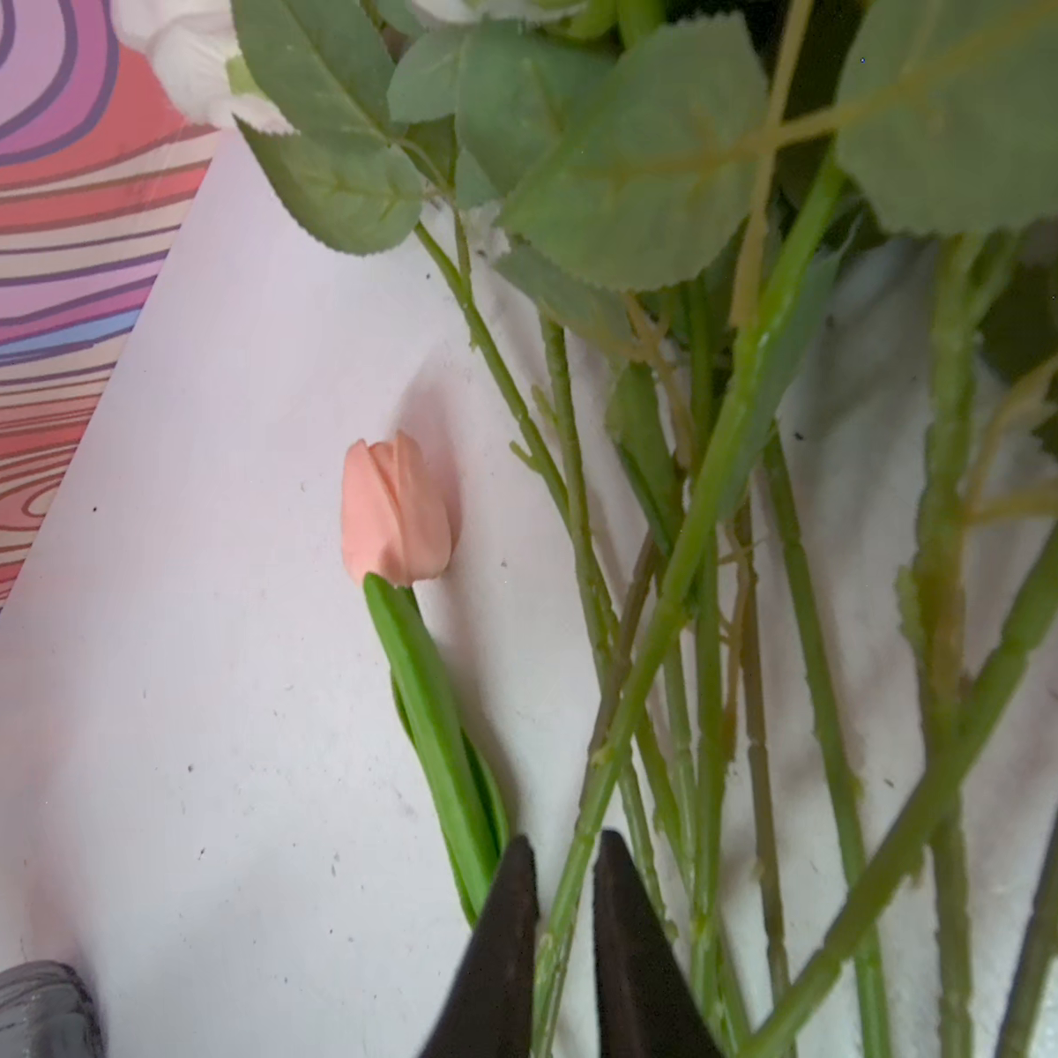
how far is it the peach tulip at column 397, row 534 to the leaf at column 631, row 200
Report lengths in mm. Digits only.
105

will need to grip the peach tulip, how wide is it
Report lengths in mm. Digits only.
30

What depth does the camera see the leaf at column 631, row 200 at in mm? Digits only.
101

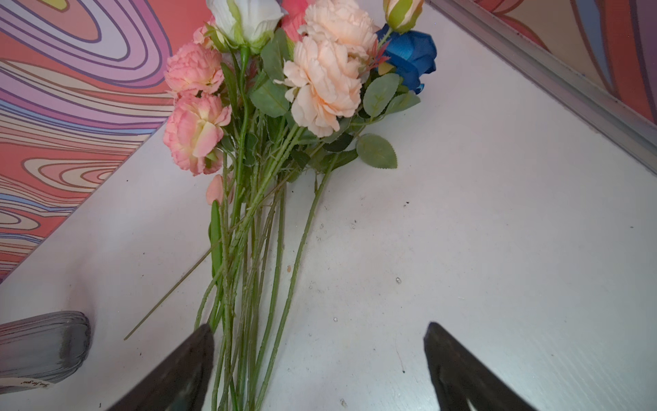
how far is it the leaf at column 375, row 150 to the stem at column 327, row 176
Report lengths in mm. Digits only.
64

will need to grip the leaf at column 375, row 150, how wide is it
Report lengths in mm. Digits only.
42

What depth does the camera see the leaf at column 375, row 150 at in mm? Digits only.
268

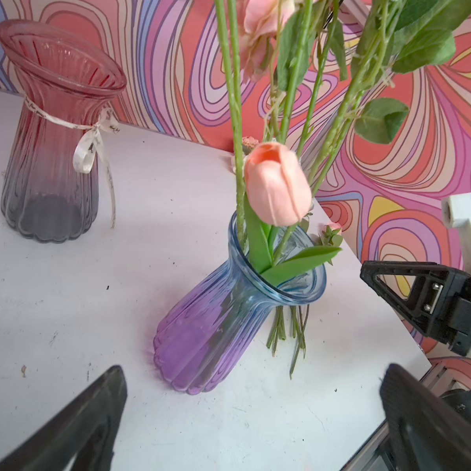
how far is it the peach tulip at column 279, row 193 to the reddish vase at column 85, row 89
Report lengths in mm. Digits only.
218

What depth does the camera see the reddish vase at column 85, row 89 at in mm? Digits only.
234

